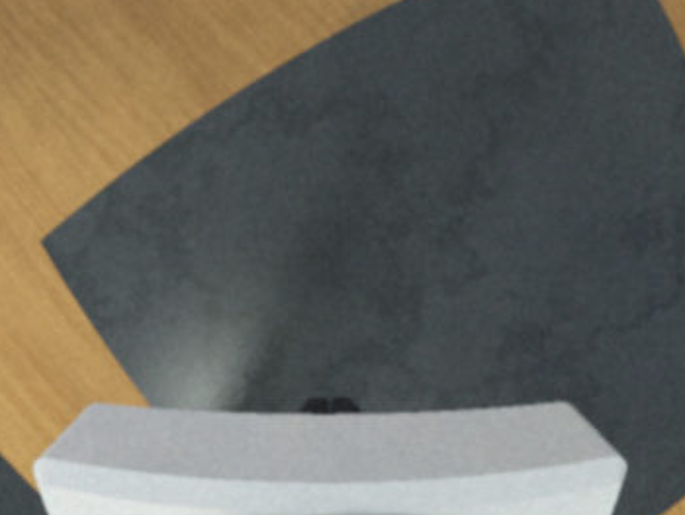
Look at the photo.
Input: I'd like the distance from the camera to the spot at (x=374, y=324). Give it in centimeters. A rough figure will do. Answer in a sentence.
Output: The camera is 27 cm from the spot at (x=374, y=324).
Input: Please estimate how far the spot at (x=210, y=398) lies from the spot at (x=543, y=24). Give it in centimeters. A rough figure will do. Answer in a sentence.
Output: My estimate is 30 cm.
Input: How far away from the viewer does the spot at (x=306, y=151) sit? Give it in centimeters. A rough figure will do. Answer in a sentence.
Output: It's 25 cm away.
